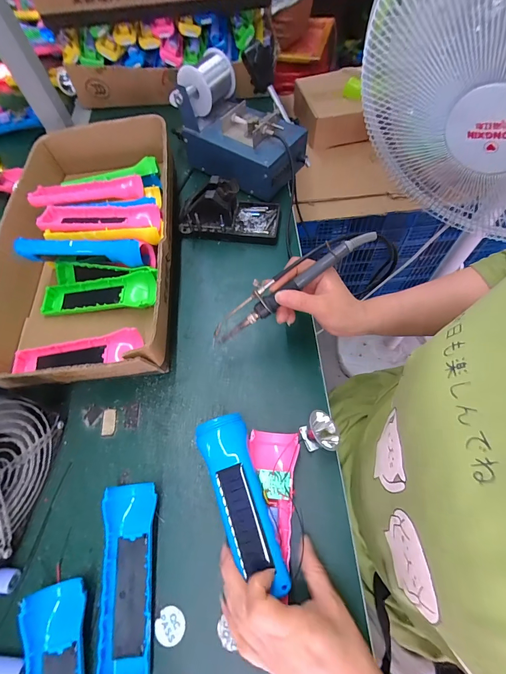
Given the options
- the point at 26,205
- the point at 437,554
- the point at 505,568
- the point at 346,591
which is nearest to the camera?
the point at 505,568

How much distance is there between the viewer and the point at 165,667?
0.882ft

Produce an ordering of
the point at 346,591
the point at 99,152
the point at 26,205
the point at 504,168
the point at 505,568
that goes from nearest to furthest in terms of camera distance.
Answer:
1. the point at 505,568
2. the point at 346,591
3. the point at 504,168
4. the point at 26,205
5. the point at 99,152

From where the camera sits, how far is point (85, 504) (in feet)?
1.08

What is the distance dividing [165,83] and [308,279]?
0.58m

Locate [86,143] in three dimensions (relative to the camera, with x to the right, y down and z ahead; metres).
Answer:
(-0.281, -0.326, 0.516)

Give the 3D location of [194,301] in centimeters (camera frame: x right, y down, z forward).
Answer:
(-8.5, -5.1, 44.4)

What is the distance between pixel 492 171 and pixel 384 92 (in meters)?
0.19

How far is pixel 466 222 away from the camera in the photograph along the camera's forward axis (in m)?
0.51

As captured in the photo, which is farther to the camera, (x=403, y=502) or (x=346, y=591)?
(x=346, y=591)

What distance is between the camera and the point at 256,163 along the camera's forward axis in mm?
467

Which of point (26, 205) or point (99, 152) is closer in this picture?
point (26, 205)

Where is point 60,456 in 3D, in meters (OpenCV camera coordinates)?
(-0.220, 0.137, 0.351)

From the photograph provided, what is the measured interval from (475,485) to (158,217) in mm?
445

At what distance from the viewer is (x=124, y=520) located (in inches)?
12.28

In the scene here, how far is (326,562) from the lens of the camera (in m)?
0.28

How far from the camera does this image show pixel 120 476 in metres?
0.34

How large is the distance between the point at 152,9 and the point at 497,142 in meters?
0.62

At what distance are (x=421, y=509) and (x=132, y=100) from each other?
0.86 meters

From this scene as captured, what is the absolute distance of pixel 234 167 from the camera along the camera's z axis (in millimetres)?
504

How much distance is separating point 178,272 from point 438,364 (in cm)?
36.4

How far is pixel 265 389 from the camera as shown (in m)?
0.38

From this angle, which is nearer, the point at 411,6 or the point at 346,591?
the point at 346,591
